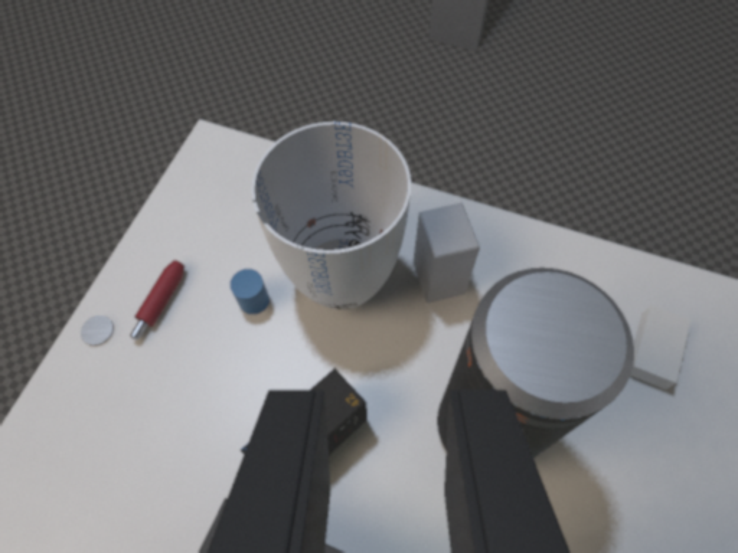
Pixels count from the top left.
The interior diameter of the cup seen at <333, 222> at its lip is 7.0 centimeters.
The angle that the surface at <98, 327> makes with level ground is 0°.
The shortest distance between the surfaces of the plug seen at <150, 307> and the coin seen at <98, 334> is 1.3 centimeters.
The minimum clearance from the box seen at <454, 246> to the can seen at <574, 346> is 4.9 centimeters.
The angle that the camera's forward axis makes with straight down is 27°.
